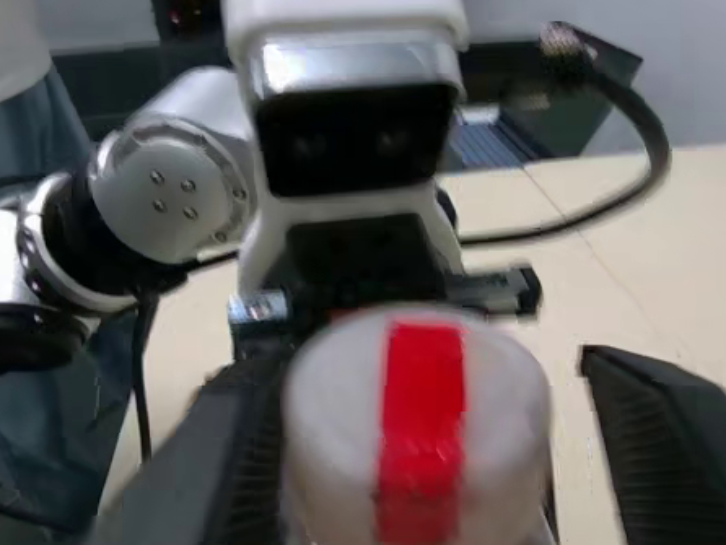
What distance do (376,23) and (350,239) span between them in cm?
5.3

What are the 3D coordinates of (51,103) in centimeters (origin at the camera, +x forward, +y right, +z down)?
(91.6, -43.5, -23.6)

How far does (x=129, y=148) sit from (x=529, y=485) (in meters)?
0.206

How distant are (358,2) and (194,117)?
0.438 ft

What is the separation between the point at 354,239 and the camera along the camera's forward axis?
16.1 cm

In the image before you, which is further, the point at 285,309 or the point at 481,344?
the point at 285,309

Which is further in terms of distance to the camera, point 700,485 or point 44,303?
point 44,303

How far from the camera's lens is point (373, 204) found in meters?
0.159

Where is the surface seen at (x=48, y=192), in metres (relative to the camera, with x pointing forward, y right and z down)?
(0.281, -0.136, -0.034)

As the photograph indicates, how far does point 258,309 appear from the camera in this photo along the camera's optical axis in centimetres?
14.7

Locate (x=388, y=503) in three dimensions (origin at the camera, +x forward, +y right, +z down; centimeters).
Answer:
(7.9, 0.3, 2.9)

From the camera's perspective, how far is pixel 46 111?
0.906 metres

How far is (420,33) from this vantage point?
0.127 m

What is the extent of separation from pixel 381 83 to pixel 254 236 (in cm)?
6.3

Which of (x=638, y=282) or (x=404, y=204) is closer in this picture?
(x=404, y=204)

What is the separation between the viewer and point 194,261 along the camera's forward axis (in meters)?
0.291

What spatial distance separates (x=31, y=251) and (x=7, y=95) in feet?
2.238

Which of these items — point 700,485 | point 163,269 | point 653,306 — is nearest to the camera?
point 700,485

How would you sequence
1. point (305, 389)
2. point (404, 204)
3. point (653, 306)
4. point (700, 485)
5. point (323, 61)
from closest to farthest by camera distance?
point (700, 485) < point (305, 389) < point (323, 61) < point (404, 204) < point (653, 306)

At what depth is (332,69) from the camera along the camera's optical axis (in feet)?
0.397

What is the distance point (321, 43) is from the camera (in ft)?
0.406

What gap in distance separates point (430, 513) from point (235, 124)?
0.644ft

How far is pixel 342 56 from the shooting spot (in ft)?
0.403
